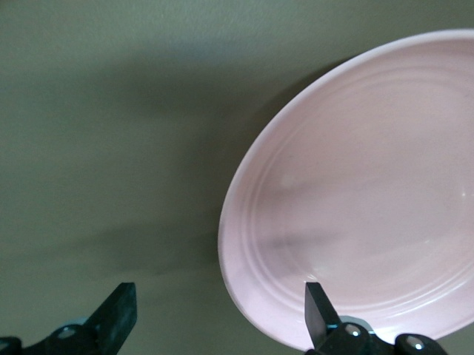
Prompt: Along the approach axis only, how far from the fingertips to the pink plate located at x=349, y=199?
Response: About 0.5 centimeters.

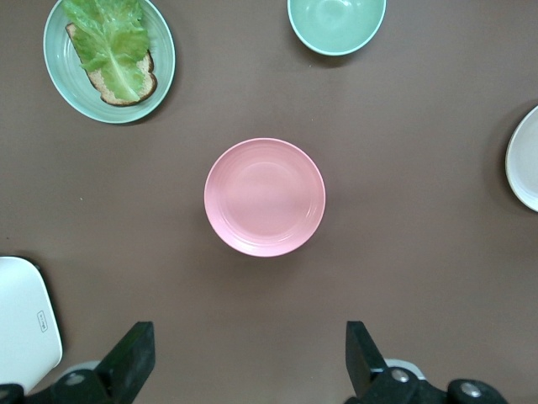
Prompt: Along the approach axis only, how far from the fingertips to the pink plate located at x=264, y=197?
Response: About 39.7 centimeters.

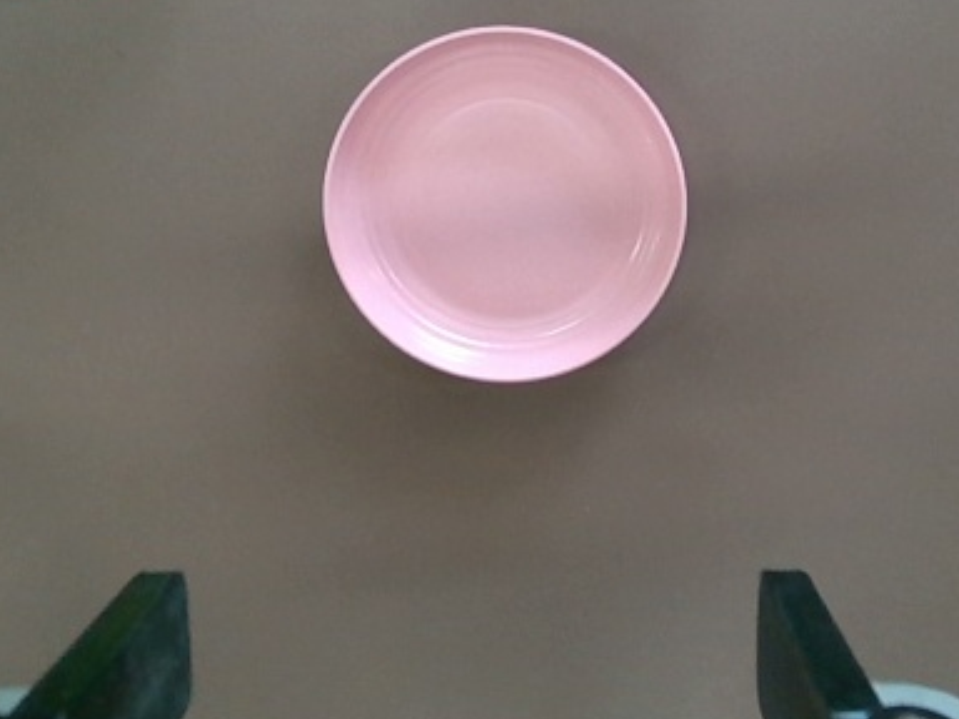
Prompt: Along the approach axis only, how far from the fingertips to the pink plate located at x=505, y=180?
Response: About 39.0 centimeters.

